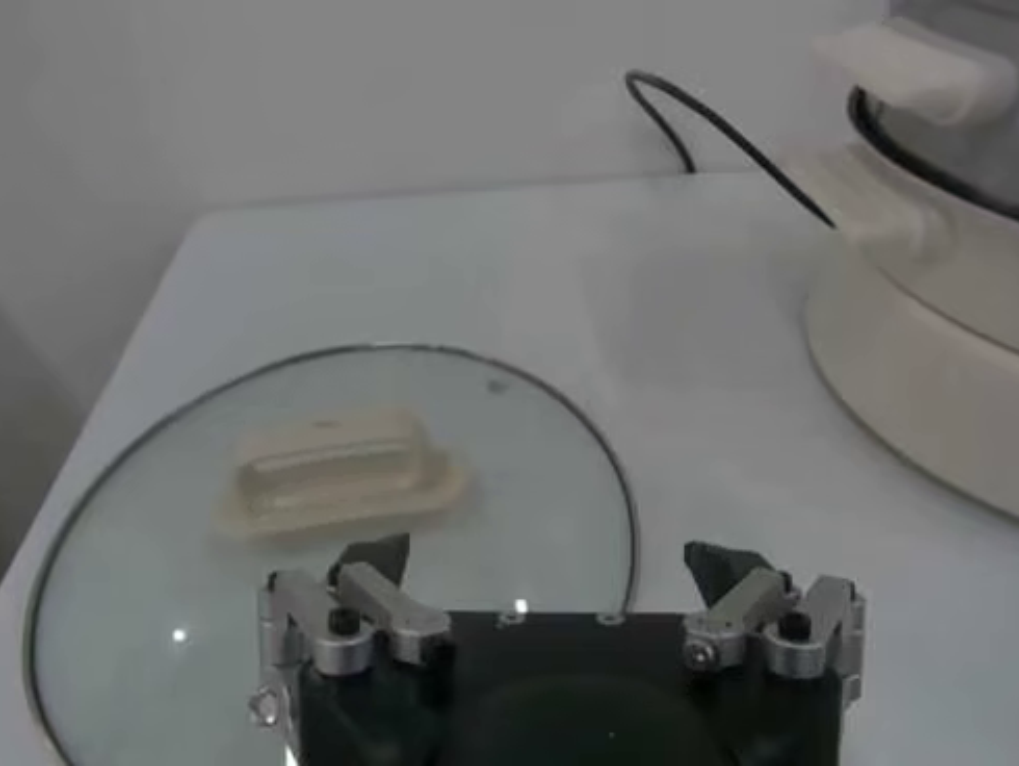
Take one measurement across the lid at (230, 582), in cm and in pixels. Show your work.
Actual size ≈ 28.8 cm
Edges: (27, 673), (590, 423)
Size in pixels = √((590 − 27)² + (673 − 423)²) = 616 px
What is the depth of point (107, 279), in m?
0.645
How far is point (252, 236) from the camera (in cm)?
58.1
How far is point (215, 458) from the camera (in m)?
0.376
